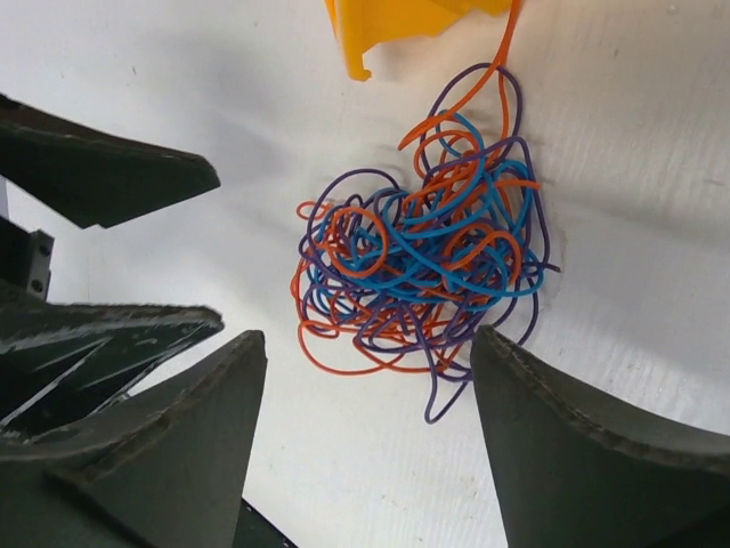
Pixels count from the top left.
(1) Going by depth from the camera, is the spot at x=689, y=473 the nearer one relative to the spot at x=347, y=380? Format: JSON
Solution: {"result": true}
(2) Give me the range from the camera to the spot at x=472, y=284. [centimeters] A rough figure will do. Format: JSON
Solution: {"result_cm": 18}
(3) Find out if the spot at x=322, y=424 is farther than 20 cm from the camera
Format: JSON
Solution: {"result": true}
